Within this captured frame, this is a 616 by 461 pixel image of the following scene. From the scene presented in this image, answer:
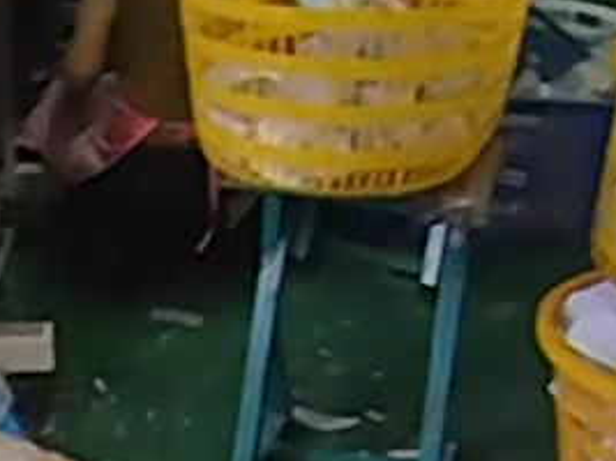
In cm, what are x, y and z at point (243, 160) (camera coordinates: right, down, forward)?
(-7.8, -8.5, 170.2)

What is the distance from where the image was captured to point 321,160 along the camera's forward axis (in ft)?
5.352

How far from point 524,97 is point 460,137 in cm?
102.3

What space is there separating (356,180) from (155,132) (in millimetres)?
780

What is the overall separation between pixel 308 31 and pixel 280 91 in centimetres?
8.1

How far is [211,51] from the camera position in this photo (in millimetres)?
1653

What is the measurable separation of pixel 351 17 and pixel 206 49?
177 mm

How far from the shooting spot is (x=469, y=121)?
5.839 ft

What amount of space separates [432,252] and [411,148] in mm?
909

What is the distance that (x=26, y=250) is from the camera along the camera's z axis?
2.697 m

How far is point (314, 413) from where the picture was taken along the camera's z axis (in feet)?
7.116

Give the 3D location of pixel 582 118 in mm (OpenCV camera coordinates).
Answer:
(548, -224, 2842)

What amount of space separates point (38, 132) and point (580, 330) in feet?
4.106

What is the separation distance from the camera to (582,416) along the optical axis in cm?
185.9

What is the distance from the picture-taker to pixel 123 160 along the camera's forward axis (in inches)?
94.09

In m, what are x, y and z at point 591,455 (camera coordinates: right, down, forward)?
(0.368, 0.292, 1.859)

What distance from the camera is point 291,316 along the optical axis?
2546mm

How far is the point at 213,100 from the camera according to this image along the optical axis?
5.552 feet
